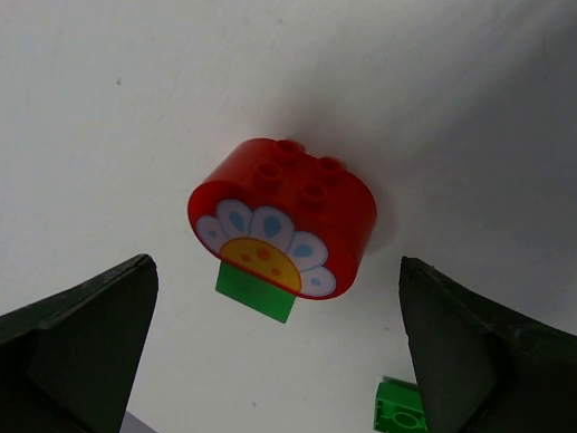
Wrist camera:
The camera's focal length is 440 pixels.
distance from camera to the spot at (115, 144): 195 mm.
the spot at (265, 400) vs the red rounded brick at pixel (284, 219) nearer: The red rounded brick at pixel (284, 219).
the spot at (382, 175) observed depth: 154 mm.
more distant of the spot at (343, 305) / the spot at (515, 111): The spot at (343, 305).
the spot at (202, 195) distance from viewpoint: 148 mm.
measured depth of the spot at (294, 266): 151 mm.
point-to-point distance the red rounded brick at pixel (284, 219)–the spot at (265, 400): 187 mm.
the spot at (515, 111) / the spot at (202, 195) distance: 100 mm.
